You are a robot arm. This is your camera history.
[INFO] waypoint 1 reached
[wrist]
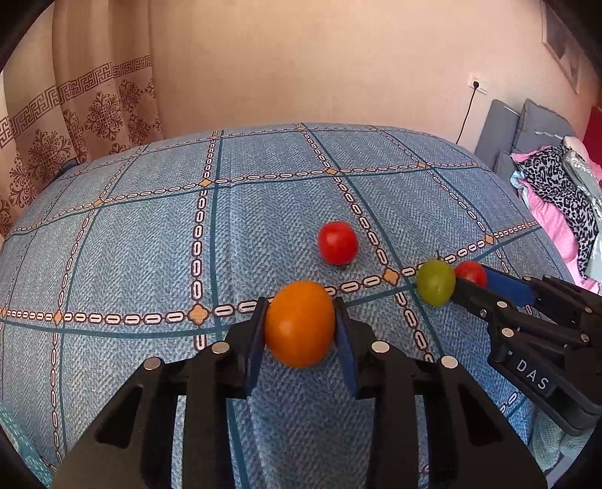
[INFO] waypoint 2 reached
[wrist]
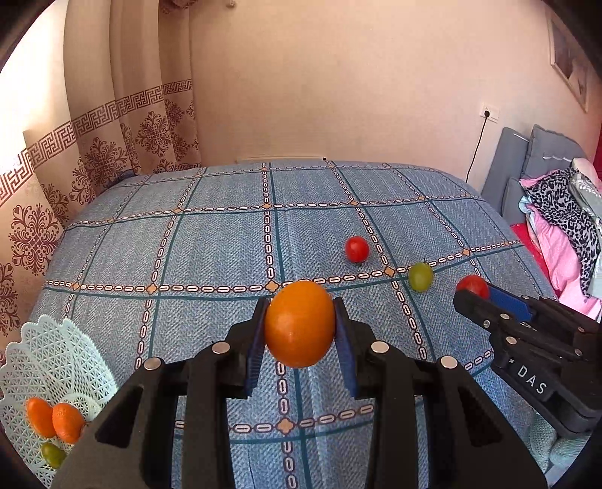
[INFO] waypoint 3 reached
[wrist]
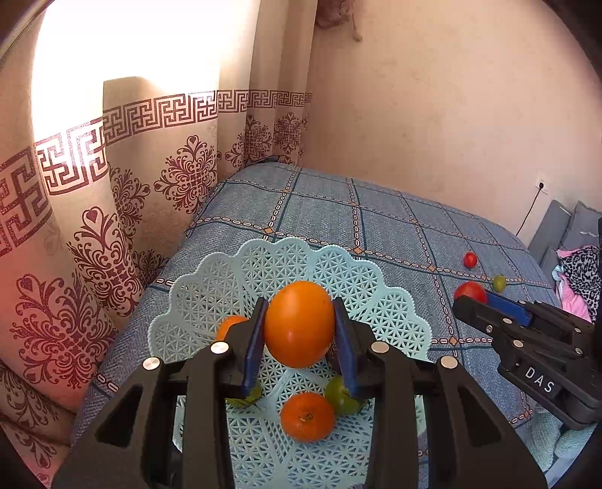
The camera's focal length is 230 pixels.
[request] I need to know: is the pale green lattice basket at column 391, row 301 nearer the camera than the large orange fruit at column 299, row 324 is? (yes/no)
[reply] no
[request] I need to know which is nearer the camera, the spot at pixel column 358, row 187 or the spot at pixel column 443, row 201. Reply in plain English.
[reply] Pretty sure it's the spot at pixel column 358, row 187.
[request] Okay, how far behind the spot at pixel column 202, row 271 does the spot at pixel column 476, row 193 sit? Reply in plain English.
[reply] 80.2 cm behind.
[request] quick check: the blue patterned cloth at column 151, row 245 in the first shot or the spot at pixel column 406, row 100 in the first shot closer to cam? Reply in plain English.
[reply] Closer: the blue patterned cloth at column 151, row 245 in the first shot
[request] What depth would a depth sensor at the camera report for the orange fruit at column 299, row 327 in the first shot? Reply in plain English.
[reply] The camera is 9.5 cm from the orange fruit at column 299, row 327 in the first shot.
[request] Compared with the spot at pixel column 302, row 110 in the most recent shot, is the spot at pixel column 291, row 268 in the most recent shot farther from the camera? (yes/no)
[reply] no
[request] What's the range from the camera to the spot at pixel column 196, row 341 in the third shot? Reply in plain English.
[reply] Close to 16.1 cm.
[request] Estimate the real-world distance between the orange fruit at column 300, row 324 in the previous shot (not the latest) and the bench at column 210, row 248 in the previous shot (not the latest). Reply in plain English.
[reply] Roughly 18.3 cm.
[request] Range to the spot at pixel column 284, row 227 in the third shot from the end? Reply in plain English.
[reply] The camera is 16.9 cm from the spot at pixel column 284, row 227 in the third shot from the end.
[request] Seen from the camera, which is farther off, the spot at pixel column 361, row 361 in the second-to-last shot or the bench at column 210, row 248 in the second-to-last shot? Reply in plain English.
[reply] I'd go with the bench at column 210, row 248 in the second-to-last shot.
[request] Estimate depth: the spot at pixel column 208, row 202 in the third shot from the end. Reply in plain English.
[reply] Estimated at 18.2 cm.
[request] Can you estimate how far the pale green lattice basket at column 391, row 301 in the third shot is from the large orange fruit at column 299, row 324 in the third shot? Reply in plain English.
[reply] approx 13.5 cm
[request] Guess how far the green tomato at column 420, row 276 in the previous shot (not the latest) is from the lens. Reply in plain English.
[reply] Roughly 20.9 cm from the viewpoint.
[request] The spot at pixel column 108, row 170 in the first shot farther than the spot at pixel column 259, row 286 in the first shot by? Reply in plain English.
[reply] Roughly 8.6 cm.
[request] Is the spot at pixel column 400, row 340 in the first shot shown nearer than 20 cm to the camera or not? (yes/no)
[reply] yes
